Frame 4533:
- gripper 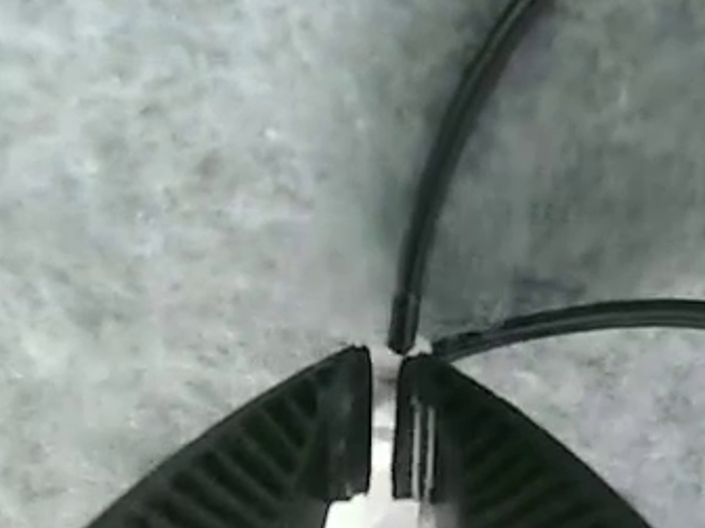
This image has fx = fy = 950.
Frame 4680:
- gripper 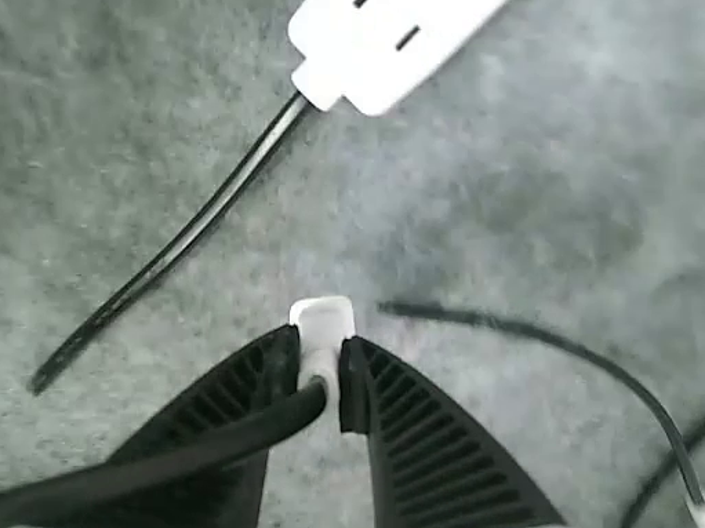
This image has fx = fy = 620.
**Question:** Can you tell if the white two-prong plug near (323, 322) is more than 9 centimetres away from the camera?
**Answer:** Yes.

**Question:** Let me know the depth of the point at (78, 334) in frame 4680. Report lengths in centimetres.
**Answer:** About 19.1 centimetres.

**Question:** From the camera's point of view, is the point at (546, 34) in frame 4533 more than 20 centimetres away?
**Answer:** No.

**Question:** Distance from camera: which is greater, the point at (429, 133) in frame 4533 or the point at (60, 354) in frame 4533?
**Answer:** The point at (60, 354) in frame 4533.

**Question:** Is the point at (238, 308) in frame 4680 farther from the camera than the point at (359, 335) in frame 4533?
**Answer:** Yes.

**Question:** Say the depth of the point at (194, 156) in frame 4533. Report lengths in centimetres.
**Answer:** About 12.5 centimetres.

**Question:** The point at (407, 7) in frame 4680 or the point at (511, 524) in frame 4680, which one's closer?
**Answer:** The point at (511, 524) in frame 4680.

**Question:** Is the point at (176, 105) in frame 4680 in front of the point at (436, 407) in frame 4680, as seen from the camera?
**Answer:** No.

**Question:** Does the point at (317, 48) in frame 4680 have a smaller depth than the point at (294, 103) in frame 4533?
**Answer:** No.

